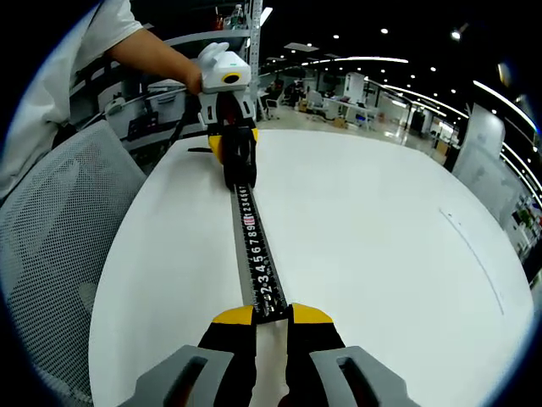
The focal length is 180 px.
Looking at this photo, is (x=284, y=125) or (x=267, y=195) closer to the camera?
(x=267, y=195)

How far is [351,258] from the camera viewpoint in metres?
0.18

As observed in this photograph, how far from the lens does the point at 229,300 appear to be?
0.454 feet

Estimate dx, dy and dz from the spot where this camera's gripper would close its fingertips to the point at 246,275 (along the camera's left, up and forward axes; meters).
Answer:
(0.029, 0.007, 0.030)

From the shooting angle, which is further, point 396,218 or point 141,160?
point 141,160

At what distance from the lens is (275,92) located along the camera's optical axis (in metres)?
4.50

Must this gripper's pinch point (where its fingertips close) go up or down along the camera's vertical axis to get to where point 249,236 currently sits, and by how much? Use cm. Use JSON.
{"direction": "up", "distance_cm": 4.0}

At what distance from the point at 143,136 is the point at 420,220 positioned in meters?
1.37

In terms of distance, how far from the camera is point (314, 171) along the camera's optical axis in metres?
0.34

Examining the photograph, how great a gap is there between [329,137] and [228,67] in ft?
1.48

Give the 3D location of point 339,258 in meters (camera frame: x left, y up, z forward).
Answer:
(-0.070, -0.047, 0.180)

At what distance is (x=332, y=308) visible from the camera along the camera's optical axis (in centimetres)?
13.6

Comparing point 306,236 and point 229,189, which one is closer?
point 306,236

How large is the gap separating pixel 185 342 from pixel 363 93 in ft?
21.09

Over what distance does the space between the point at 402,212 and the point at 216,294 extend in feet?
0.99

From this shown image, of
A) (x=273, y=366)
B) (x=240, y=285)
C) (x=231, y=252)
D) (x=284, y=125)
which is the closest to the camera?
(x=273, y=366)

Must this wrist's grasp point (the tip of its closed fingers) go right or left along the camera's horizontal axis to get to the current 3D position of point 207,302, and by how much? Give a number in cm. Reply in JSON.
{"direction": "left", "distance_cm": 6.2}

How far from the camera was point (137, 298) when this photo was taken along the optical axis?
121mm

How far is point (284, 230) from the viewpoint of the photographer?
211 mm

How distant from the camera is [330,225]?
0.22 meters

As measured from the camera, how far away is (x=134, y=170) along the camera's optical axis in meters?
0.27

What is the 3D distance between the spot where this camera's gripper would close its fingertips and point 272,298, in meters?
0.01

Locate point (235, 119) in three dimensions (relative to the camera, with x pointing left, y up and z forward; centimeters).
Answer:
(6.9, 16.8, 27.9)

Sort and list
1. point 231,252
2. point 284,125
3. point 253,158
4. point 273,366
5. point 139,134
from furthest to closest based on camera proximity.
point 284,125, point 139,134, point 253,158, point 231,252, point 273,366

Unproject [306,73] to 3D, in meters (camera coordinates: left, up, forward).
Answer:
(-1.034, 4.556, 4.411)

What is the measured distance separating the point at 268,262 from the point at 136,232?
18.5cm

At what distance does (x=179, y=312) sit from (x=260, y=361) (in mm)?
80
